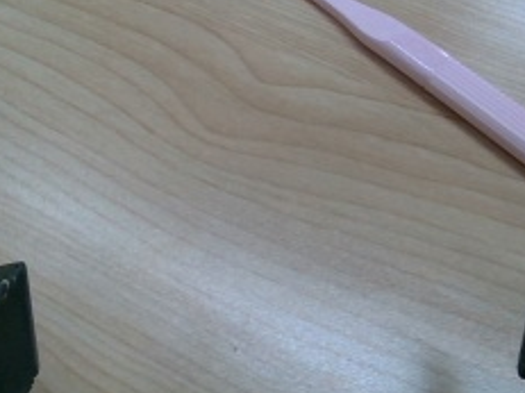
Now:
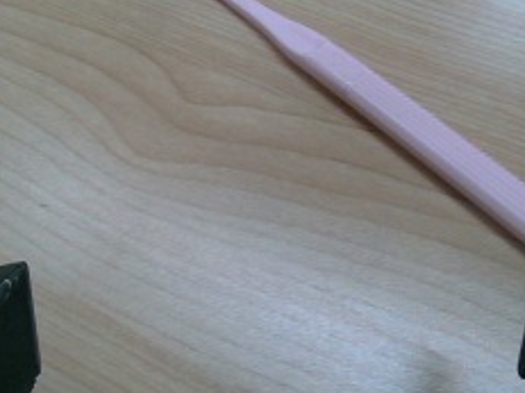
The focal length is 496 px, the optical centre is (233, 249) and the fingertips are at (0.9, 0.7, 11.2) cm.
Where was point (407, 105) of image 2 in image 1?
[492, 94]
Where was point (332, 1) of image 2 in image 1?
out of view
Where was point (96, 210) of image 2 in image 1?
[165, 183]
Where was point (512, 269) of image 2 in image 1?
out of view
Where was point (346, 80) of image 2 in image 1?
[429, 68]
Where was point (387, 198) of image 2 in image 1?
[472, 185]
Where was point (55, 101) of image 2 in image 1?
[121, 74]
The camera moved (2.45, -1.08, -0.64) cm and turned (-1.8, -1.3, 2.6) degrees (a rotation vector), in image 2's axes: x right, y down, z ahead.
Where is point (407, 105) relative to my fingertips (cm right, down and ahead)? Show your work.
In image 1: (492, 94)
Lens distortion: small
Corrected for the turn = (492, 94) rotated by (1.8, 1.3, -2.6) degrees = (502, 63)
Parallax in x = 502 - 407 = 95 px
Pixels from centre = 502 - 233 = 269 px
Depth = (focal length * move right - pixels from centre * move ahead) / parallax = (496 * 2.45 - 269 * (-0.64)) / 95 = (1215.2 - (-172.16)) / 95 = 1387.36 / 95 = 14.6 cm
Right of the camera = (x - centre x) * depth / focal length = (407 - 233) * 14.6 / 496 = 5.1 cm
Down from the camera = (y - centre y) * depth / focal length = (105 - 249) * 14.6 / 496 = -4.2 cm
Offset = (right, down, depth) - fingertips = (5.1, -4.2, 14.6) - (0.9, 0.7, 11.2) = (4.2, -4.9, 3.4) cm
If I closed now, would that point be between the fingertips? no
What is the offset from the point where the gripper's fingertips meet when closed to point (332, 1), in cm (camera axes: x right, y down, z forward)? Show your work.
In image 1: out of view, so can't triangulate
Depth by eye ≈ 17.6 cm
Right of the camera = (x - centre x) * depth / focal length = (332 - 233) * 17.6 / 496 = 3.5 cm
Down from the camera = (y - centre y) * depth / focal length = (1 - 249) * 17.6 / 496 = -8.8 cm
Offset = (right, down, depth) - fingertips = (3.5, -8.8, 17.6) - (0.9, 0.7, 11.2) = (2.6, -9.5, 6.4) cm
If I closed now, would that point be between the fingertips? no
